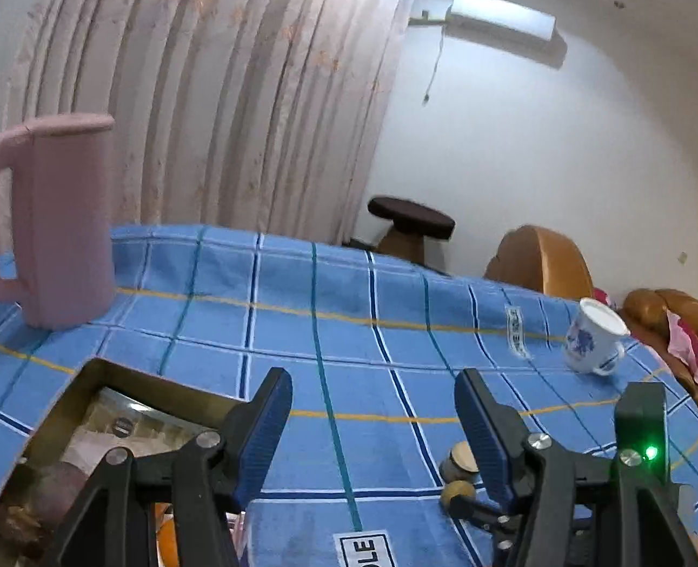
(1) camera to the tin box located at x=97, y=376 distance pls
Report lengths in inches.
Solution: 8.0 inches
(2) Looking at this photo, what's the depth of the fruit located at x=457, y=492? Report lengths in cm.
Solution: 20.4 centimeters
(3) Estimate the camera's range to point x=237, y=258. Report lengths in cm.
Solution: 41.2 centimeters
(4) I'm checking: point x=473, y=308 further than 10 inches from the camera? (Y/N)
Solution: Y
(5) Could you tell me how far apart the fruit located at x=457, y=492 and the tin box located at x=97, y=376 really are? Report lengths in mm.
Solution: 294 millimeters
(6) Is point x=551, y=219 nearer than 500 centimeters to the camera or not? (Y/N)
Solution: Y
